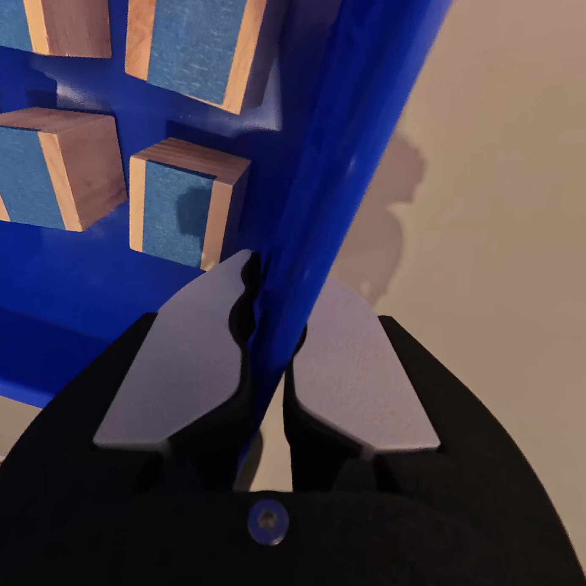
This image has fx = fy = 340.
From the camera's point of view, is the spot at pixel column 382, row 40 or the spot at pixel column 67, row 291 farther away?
spot at pixel column 67, row 291

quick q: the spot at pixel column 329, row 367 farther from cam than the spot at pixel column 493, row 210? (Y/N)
N

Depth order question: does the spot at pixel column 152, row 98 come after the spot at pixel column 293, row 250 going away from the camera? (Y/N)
Y

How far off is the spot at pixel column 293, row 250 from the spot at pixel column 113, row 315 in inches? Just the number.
6.4

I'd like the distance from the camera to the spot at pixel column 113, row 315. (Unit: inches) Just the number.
8.0

